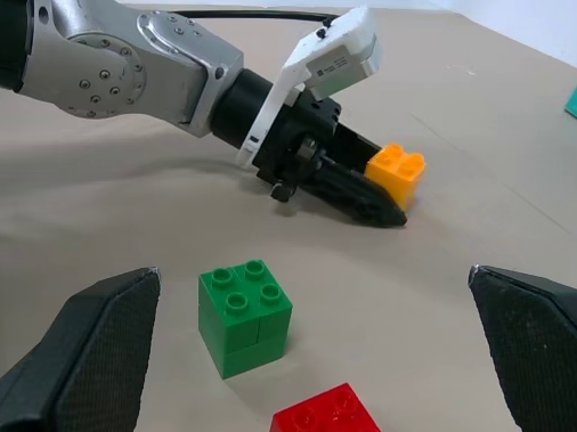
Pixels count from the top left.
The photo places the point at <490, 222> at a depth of 32.1 cm.
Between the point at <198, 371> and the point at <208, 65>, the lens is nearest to the point at <198, 371>.
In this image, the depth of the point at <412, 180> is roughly 28.7 cm.
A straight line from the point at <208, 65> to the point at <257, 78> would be 3.5 cm long.
